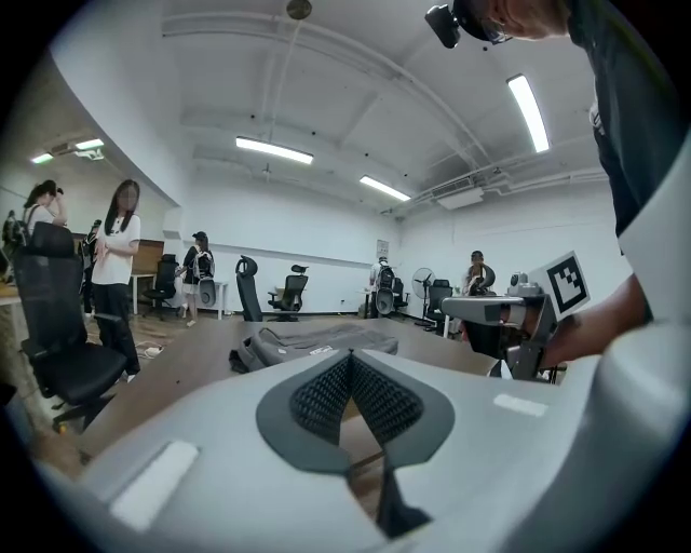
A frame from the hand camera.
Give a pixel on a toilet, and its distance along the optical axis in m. I can't spot any toilet.
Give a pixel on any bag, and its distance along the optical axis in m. x=319, y=340, 0.57 metres
